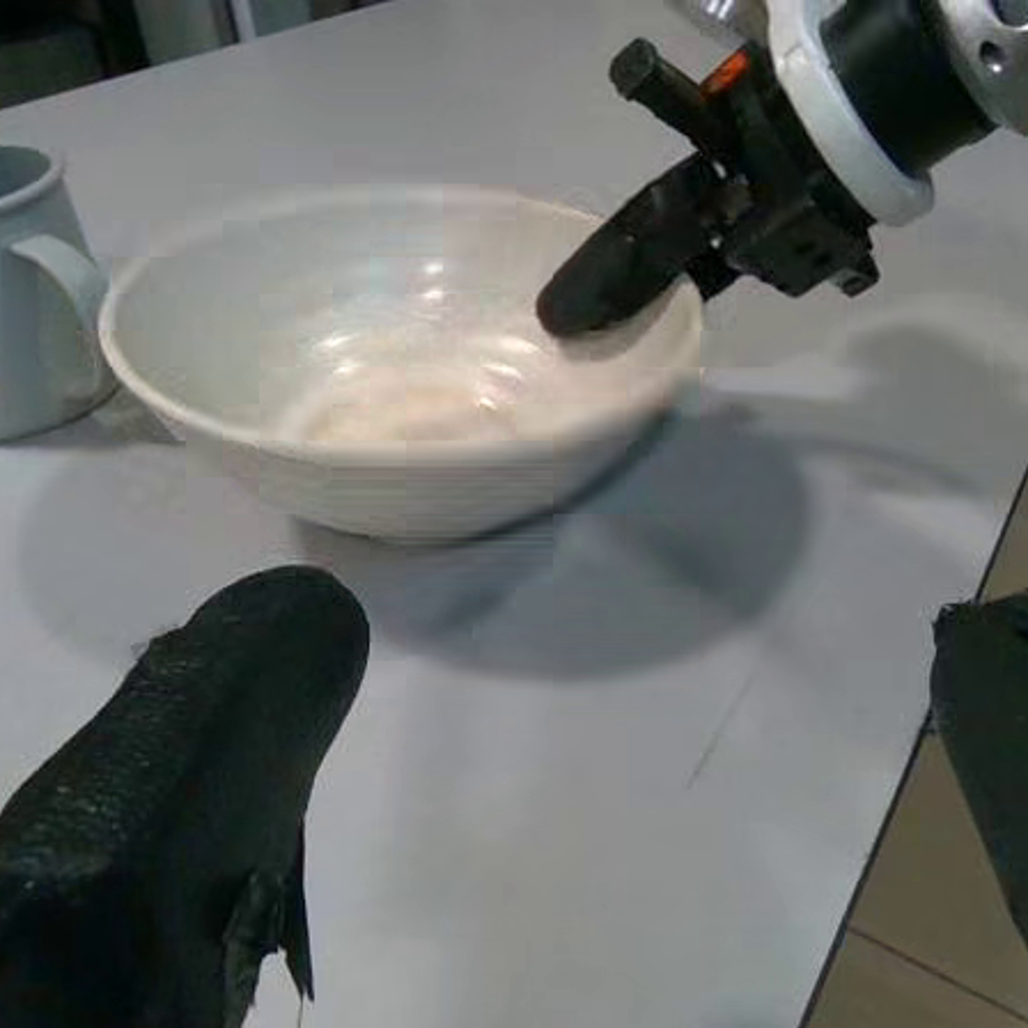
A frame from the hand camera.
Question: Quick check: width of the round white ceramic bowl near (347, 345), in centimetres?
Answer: 15.0 centimetres

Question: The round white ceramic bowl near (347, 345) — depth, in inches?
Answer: 12.7 inches

